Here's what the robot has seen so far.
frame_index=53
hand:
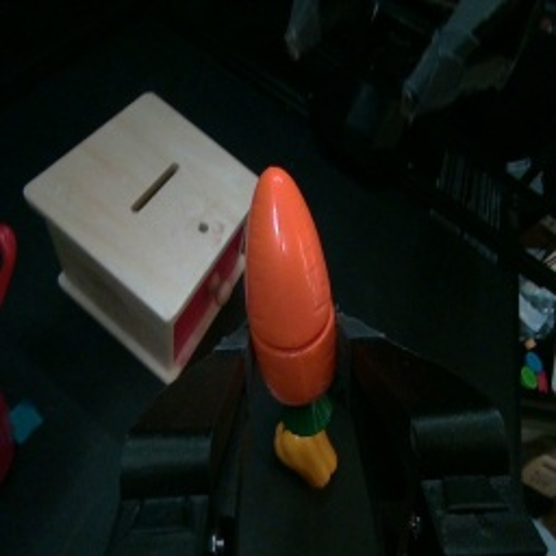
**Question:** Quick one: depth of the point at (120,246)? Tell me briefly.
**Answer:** 32.4 cm.

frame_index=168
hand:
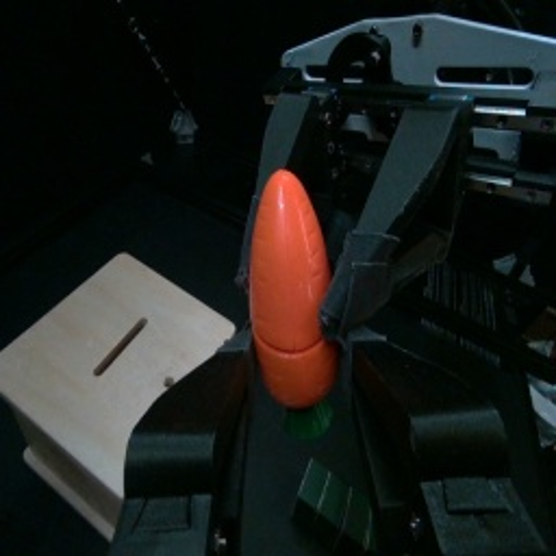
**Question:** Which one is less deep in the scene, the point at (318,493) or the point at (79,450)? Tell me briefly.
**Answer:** That would be the point at (79,450).

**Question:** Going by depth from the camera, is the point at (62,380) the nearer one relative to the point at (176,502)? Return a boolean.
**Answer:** False

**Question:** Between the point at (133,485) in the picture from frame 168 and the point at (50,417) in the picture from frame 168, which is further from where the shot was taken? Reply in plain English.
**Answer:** The point at (50,417) in the picture from frame 168, by depth.

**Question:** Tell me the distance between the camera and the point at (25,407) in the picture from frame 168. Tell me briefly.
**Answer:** It's roughly 30.2 cm from the lens.

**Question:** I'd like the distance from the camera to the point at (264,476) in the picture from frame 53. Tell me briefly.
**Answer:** It's 33.6 cm away.

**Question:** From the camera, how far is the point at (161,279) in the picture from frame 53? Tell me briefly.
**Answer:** Somewhere near 31.9 cm.

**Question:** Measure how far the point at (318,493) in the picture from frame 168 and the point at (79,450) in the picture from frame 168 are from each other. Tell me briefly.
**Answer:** Close to 23.7 cm.

